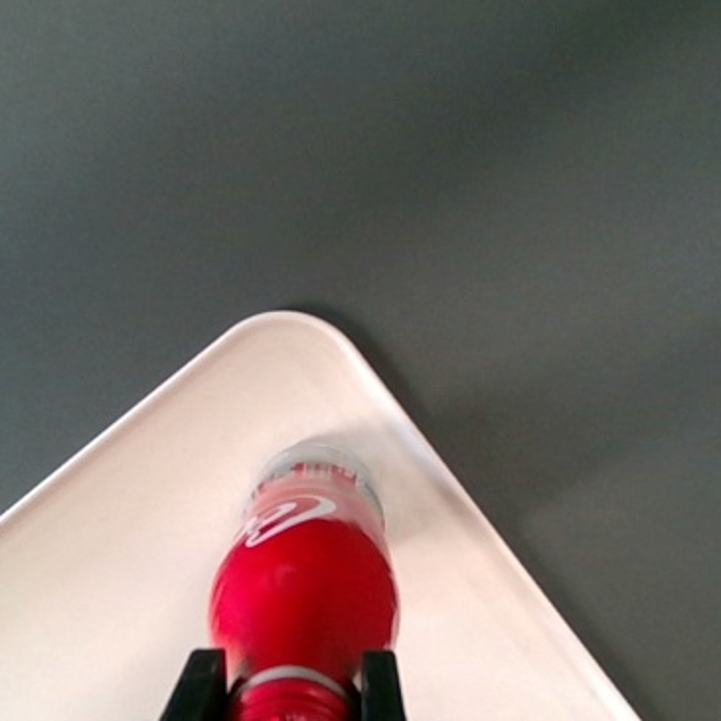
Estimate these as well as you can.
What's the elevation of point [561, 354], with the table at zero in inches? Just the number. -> 0.0
